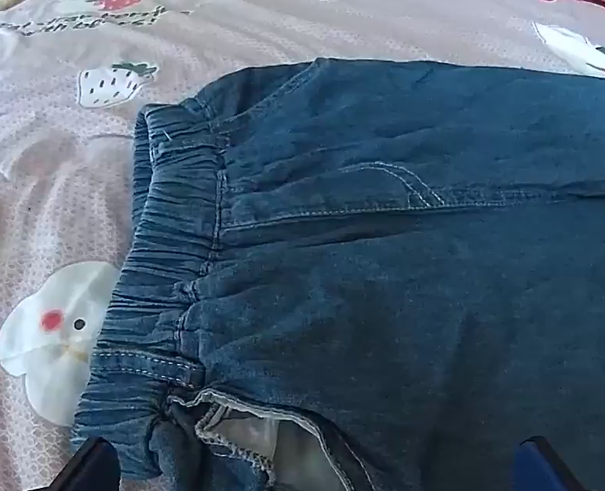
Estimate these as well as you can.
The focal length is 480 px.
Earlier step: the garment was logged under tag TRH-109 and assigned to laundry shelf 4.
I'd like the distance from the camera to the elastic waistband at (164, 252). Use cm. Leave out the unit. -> 19.3
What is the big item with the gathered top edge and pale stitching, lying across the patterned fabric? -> A pair of denim trousers
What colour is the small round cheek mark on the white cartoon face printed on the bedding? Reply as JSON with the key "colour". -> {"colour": "red"}
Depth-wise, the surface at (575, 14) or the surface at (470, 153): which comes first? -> surface at (470, 153)
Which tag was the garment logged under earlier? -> TRH-109
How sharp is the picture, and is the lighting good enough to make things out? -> The picture is slightly soft, but the lighting is even enough to see the stitching and folds clearly.
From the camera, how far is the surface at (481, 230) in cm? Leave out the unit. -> 23.0
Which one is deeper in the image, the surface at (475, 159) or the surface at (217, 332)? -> surface at (475, 159)
